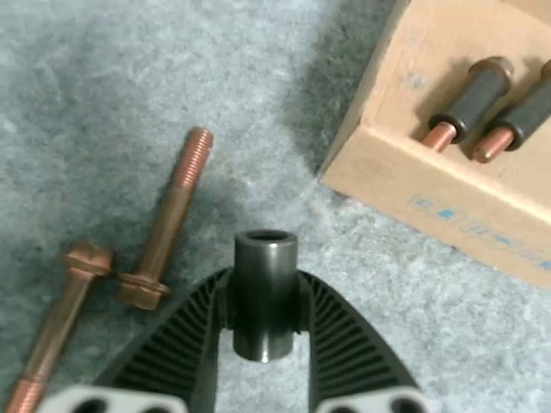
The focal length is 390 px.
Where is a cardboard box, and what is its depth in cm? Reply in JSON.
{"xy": [430, 194], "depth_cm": 13.4}
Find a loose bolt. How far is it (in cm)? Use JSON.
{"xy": [173, 216], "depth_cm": 14.5}
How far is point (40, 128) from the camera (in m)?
0.15
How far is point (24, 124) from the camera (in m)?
0.15
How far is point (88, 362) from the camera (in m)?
0.13
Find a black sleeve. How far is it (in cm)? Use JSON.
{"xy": [265, 301], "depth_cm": 11.0}
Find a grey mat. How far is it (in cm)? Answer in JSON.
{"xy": [104, 77], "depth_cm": 16.3}
